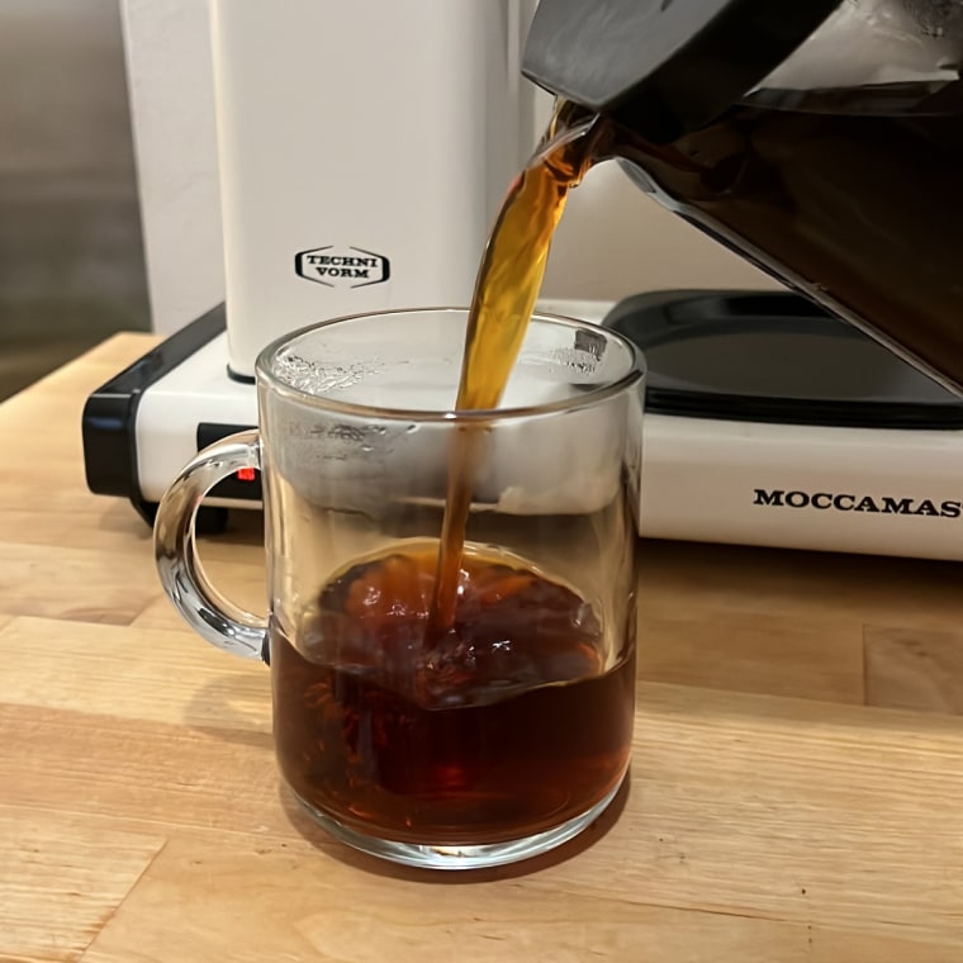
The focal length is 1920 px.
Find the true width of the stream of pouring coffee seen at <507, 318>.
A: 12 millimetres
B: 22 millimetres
A
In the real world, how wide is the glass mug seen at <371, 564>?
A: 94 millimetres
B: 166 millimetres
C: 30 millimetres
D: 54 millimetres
A
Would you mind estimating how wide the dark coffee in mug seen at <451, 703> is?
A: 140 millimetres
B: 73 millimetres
B
